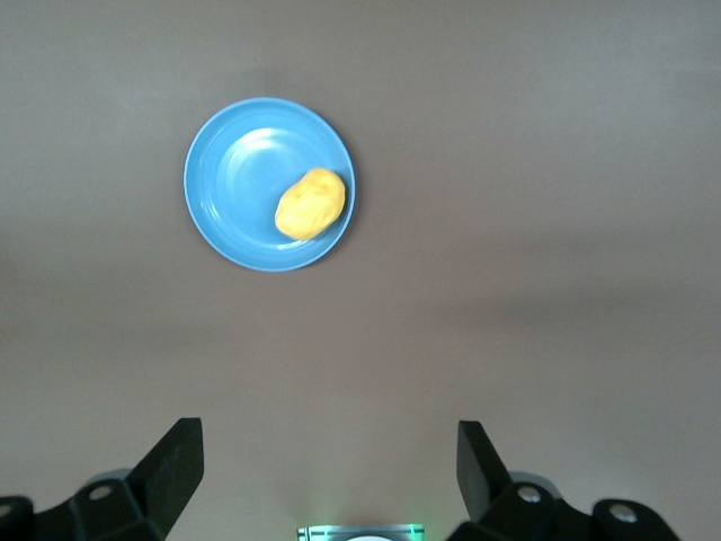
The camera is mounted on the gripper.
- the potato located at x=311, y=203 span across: 5.9 centimeters
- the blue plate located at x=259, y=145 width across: 19.8 centimeters
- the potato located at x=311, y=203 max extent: 8.8 centimeters
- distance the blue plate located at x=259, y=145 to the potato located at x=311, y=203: 10.1 centimeters
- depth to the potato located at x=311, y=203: 48.3 centimeters
